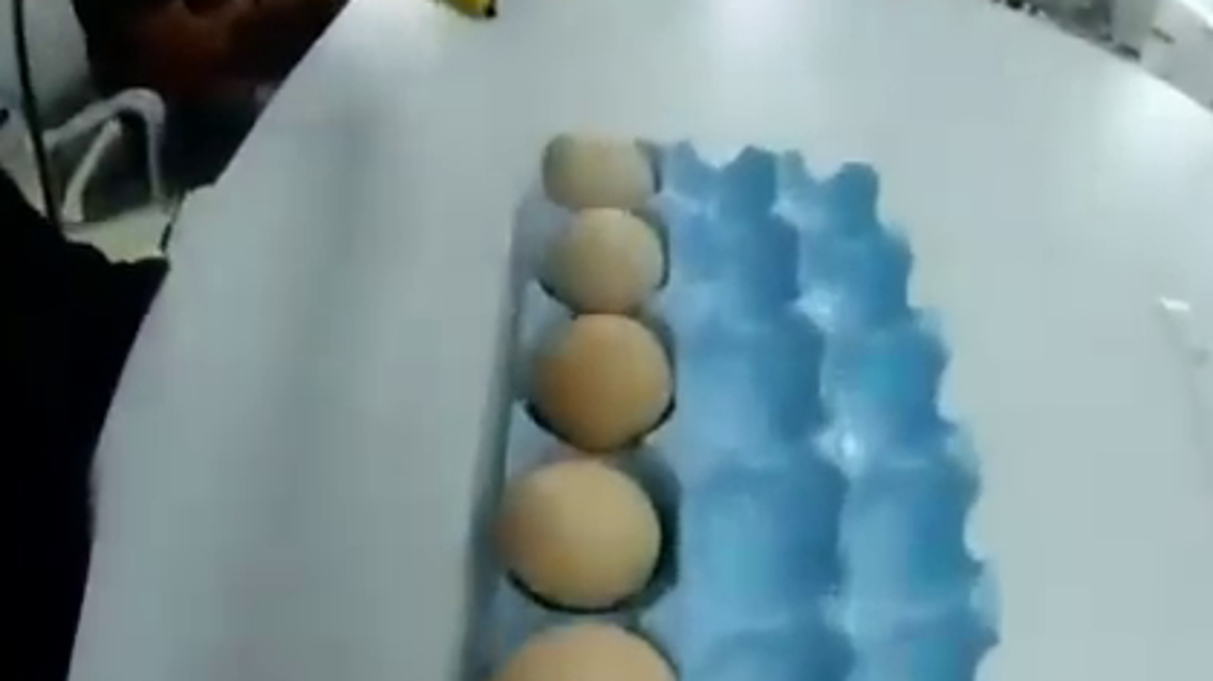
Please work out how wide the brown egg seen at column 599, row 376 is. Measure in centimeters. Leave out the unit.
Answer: 3.7
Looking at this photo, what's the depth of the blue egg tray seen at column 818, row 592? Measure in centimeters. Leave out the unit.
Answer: 15.2
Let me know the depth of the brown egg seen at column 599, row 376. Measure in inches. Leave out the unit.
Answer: 6.3
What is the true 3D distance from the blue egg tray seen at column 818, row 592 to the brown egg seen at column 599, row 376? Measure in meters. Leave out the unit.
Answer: 0.084
